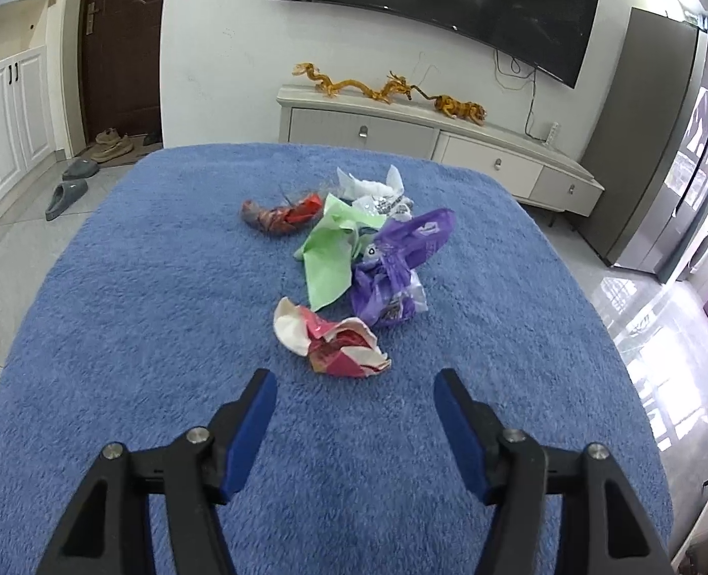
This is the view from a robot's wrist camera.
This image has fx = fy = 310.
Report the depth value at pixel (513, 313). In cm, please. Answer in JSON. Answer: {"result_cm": 25.3}
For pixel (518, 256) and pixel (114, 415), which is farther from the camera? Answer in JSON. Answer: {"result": "pixel (518, 256)"}
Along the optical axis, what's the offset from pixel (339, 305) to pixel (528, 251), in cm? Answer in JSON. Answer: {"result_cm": 10.6}
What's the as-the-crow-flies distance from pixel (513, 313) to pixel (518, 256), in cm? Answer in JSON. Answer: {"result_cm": 10.0}
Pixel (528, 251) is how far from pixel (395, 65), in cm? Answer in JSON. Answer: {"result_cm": 121.1}
